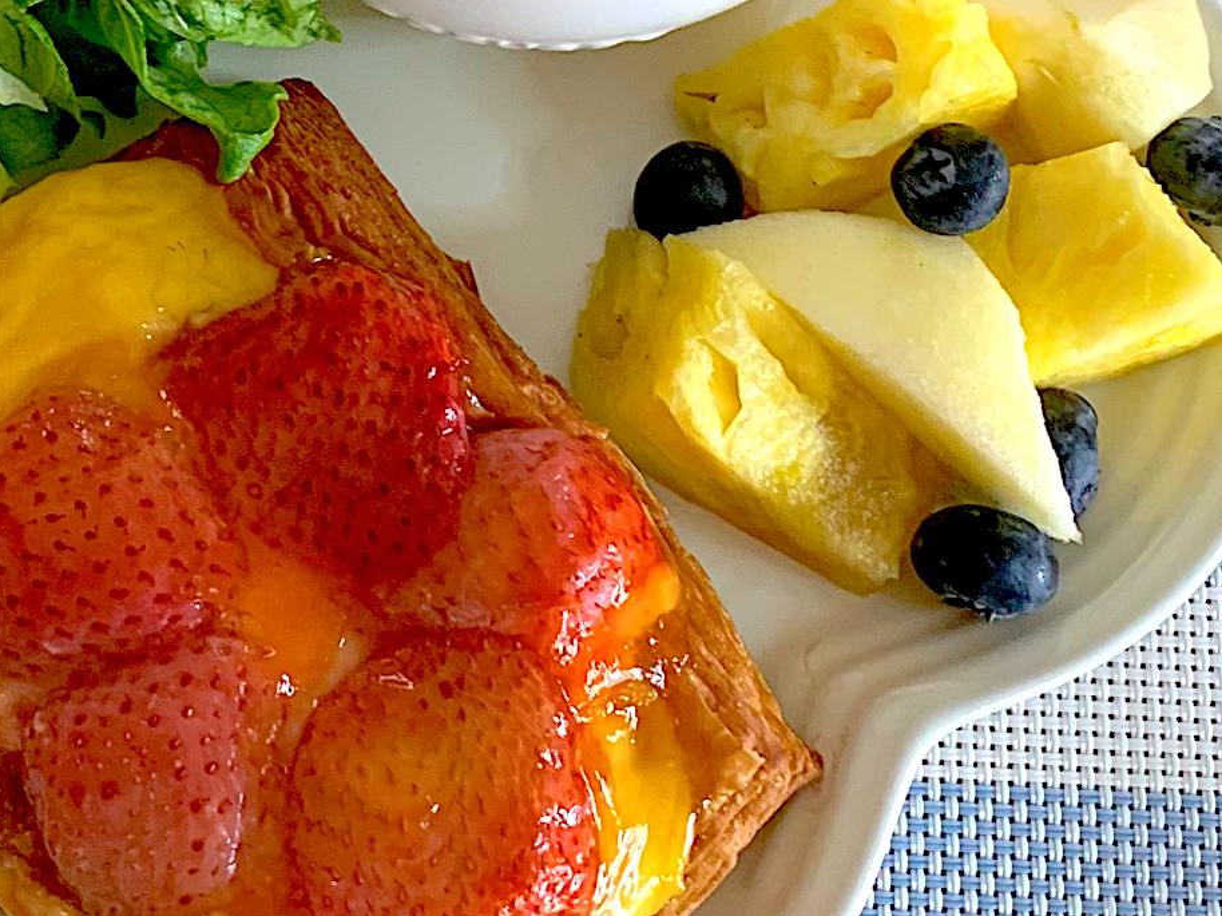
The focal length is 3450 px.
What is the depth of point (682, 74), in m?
0.485
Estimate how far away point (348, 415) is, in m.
0.447
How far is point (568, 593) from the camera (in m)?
0.440
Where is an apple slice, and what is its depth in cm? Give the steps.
Position in the image: (919, 341)
Edge pixels: (776, 211), (1074, 524)
Size in the image = sqrt((1074 - 776)**2 + (524 - 211)**2) = 432 px
Physical size ~ 5.7 cm
Depth = focal length * physical size / size in the image = 3450 * 5.7 / 432 = 45.5 cm
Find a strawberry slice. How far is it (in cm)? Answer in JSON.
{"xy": [439, 819], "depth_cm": 43.0}
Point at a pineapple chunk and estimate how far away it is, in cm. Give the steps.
Position in the image: (746, 411)
Edge pixels: (599, 277), (903, 548)
Size in the image = sqrt((903 - 599)**2 + (548 - 277)**2) = 407 px
Physical size ~ 5.4 cm
Depth = focal length * physical size / size in the image = 3450 * 5.4 / 407 = 45.8 cm
